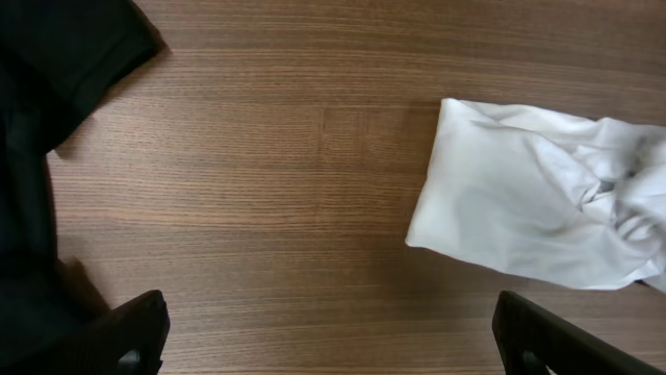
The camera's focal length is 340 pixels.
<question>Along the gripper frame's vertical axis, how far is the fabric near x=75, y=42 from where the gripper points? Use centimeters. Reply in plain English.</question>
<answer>Target offset 6cm up.</answer>
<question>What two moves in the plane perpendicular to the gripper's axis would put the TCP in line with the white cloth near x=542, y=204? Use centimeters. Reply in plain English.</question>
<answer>Shift 18cm right and 7cm down.</answer>
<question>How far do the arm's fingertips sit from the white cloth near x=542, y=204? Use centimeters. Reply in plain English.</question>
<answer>Estimated at 27cm.</answer>
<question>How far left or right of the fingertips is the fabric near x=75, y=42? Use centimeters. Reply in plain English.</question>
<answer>Something like 18cm left.</answer>
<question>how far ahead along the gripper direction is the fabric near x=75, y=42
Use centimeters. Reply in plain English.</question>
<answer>The fabric near x=75, y=42 is 19cm ahead.</answer>
